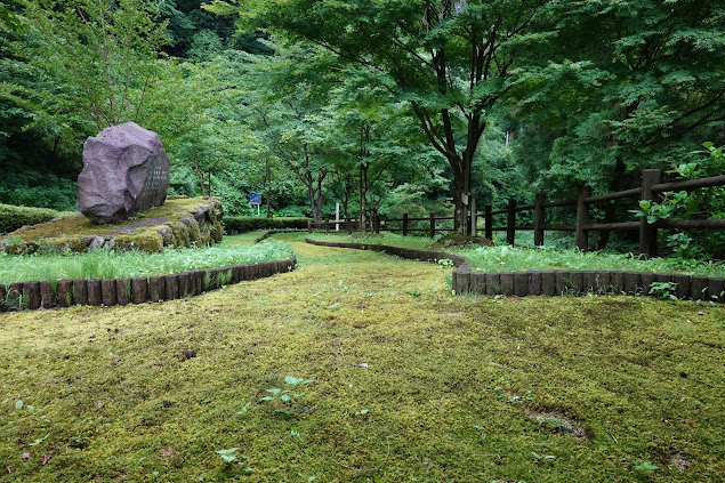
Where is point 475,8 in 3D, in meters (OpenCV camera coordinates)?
(1.84, -3.79, 6.11)

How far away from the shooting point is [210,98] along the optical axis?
12.7 m

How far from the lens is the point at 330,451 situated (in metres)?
1.37

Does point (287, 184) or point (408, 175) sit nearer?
point (408, 175)

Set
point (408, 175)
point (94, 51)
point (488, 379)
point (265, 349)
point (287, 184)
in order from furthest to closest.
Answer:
point (287, 184) → point (408, 175) → point (94, 51) → point (265, 349) → point (488, 379)

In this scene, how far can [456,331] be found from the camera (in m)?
2.48

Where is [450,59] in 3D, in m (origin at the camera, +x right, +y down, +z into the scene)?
(2.01, -4.14, 8.58)

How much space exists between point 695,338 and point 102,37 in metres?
13.7

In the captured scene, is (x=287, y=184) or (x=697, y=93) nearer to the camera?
(x=697, y=93)

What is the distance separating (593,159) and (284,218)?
17.4m

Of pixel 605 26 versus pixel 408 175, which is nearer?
pixel 605 26

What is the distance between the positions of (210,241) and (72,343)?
6.94m

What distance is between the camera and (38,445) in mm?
1408

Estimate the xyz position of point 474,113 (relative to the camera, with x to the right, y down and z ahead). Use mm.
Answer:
(2335, -2670, 7841)

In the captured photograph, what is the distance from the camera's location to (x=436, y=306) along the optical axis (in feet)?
10.1

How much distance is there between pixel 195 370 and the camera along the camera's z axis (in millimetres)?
1977

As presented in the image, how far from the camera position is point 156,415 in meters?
1.59

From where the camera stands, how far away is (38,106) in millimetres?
9490

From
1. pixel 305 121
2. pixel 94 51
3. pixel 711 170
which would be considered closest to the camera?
pixel 711 170

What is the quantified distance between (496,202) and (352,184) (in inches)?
368

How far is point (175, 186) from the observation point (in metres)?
21.0

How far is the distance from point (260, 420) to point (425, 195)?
2167 centimetres

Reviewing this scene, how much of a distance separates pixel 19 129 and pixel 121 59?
6681 mm
